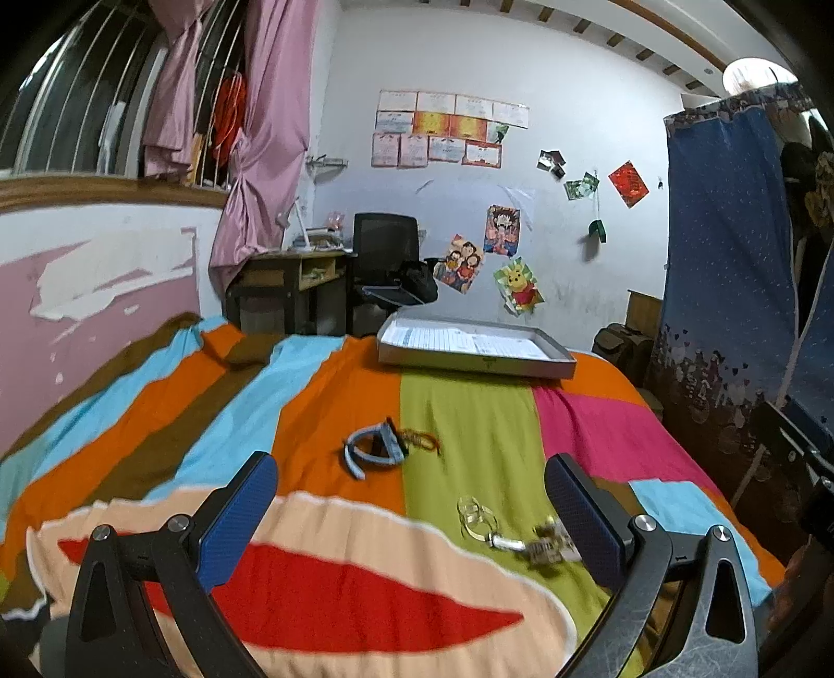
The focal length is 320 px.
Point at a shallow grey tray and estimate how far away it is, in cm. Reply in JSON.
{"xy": [560, 365], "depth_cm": 51.1}
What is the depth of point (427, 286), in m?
1.845
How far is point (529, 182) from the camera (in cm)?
203.4
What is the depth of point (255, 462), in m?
0.095
